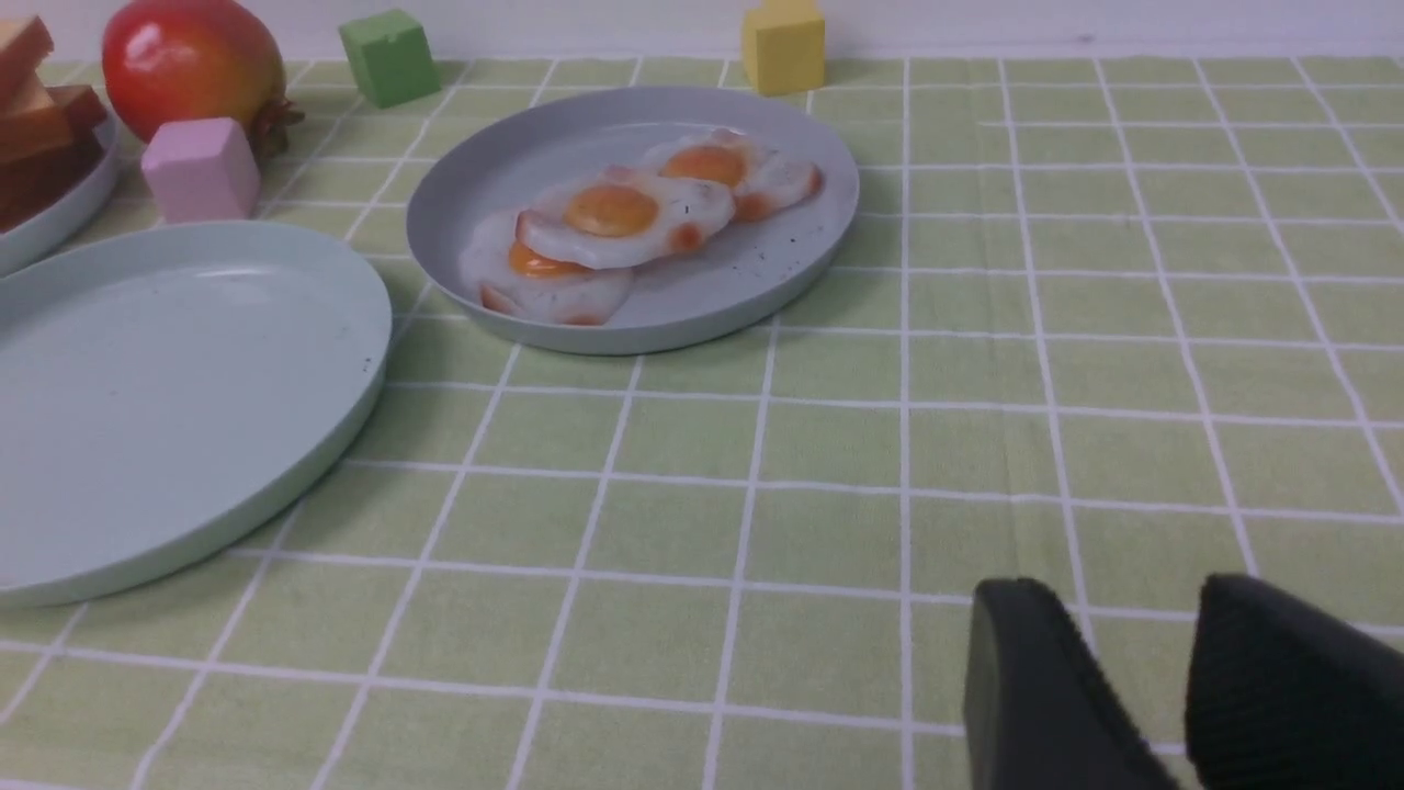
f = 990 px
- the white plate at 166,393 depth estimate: 0.36 m
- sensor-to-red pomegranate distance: 0.44 m
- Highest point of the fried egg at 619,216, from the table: 0.02 m
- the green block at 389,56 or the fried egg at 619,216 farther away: the green block
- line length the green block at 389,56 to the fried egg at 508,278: 0.20 m
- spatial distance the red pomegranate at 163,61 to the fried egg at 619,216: 0.22 m
